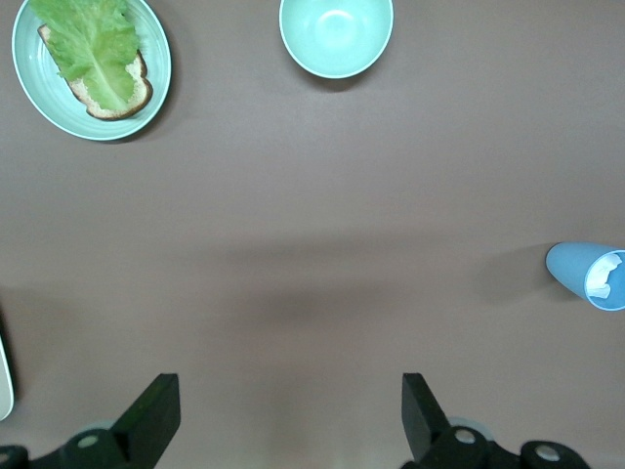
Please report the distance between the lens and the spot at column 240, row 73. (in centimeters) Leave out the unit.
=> 51
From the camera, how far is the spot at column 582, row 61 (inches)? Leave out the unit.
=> 20
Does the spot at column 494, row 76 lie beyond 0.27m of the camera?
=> Yes.
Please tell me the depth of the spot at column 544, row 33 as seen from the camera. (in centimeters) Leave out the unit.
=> 50
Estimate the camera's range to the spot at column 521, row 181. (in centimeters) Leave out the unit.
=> 54
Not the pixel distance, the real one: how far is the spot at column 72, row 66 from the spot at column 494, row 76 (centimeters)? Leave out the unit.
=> 55
